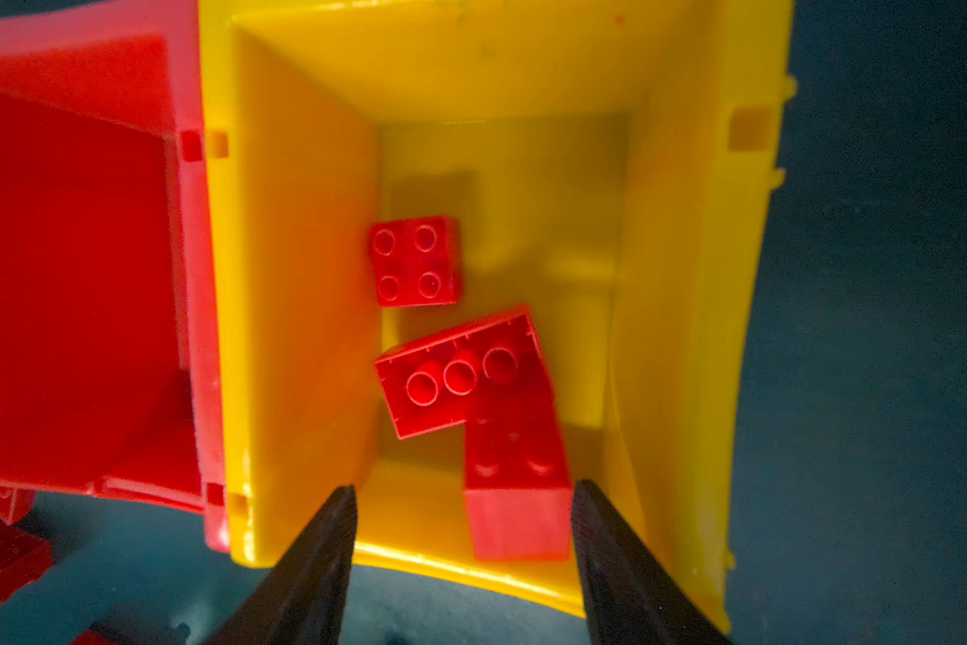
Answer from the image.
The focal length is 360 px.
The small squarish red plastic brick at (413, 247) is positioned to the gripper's left.
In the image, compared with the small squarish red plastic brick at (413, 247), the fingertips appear lower.
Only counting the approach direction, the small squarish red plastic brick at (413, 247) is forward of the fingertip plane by 6.8 cm.
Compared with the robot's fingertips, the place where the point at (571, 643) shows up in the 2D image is lower.
